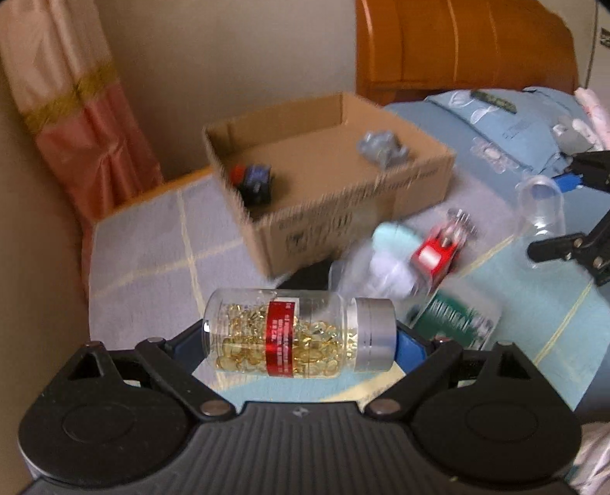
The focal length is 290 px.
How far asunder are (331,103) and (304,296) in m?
0.422

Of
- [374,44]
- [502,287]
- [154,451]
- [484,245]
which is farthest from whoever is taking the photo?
[374,44]

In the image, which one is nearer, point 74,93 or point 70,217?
point 74,93

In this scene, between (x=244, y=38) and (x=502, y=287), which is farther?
(x=244, y=38)

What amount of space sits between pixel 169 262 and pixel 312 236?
0.167 metres

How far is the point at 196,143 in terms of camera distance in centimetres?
88.7

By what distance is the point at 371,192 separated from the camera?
26.5 centimetres

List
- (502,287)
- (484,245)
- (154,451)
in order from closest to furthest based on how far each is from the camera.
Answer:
(154,451) < (502,287) < (484,245)

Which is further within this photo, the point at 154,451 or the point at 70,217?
the point at 70,217

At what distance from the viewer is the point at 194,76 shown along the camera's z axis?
28.65 inches

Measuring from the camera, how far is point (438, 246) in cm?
23.8

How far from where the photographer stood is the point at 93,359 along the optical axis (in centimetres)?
7.0

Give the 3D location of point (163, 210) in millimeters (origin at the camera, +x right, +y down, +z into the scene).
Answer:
(-196, -52, 369)

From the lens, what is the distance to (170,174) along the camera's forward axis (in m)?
0.924

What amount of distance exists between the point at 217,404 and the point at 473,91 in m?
1.029

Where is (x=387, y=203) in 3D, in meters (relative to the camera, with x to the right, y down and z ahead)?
(0.085, -0.045, 0.289)

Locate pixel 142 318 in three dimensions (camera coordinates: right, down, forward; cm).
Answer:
(-16.5, 7.1, 25.6)

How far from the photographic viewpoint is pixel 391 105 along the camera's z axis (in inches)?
31.99

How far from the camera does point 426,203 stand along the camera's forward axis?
0.327m

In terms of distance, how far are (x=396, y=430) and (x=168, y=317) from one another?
26.1 cm

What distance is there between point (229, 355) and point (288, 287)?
15.6 cm

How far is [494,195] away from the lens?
363 millimetres

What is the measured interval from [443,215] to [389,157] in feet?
0.327
